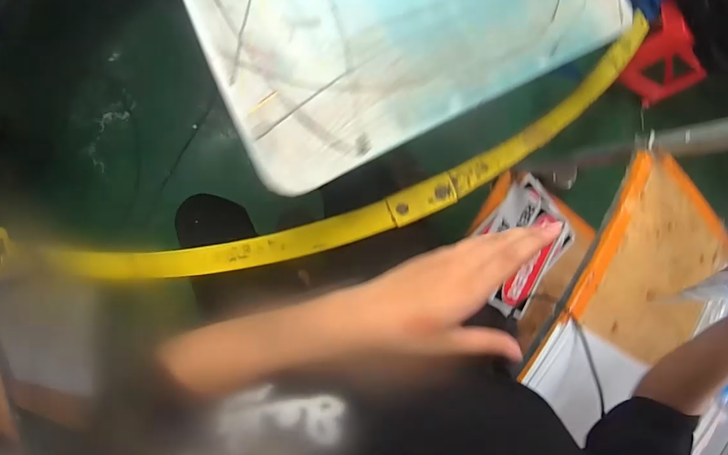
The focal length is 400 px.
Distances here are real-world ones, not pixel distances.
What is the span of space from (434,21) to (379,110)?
132mm

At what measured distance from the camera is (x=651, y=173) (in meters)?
0.564

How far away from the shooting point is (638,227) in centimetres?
57.2

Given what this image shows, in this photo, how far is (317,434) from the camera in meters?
0.219

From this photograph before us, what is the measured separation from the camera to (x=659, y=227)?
1.896 ft

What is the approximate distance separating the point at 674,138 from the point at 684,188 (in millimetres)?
137

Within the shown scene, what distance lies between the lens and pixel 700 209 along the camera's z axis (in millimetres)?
592

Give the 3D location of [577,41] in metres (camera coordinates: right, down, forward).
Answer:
(0.290, -0.244, 0.440)

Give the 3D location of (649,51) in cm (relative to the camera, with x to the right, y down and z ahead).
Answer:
(102.3, -59.6, 104.6)

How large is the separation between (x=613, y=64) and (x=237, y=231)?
0.879 metres

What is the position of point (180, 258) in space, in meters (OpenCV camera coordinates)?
(-0.278, 0.052, 0.560)

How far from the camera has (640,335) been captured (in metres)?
0.597

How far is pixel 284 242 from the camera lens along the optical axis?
0.566 m

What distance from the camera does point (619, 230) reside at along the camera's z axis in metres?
0.568

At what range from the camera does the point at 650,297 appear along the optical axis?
58.9 centimetres
